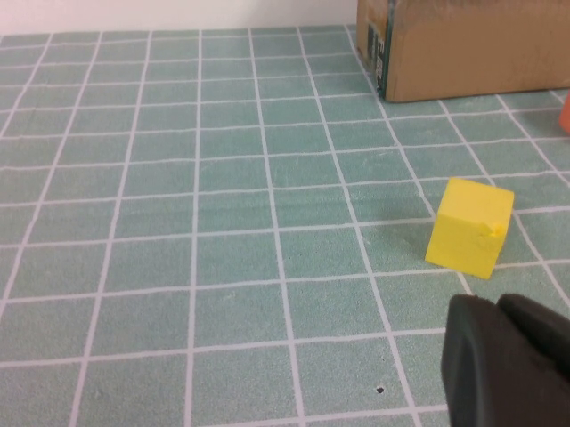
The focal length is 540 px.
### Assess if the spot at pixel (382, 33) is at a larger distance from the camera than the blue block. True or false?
not visible

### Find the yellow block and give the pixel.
(470, 228)

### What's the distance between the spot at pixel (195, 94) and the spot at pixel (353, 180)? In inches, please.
6.7

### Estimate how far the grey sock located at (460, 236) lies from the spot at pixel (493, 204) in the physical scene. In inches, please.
not visible

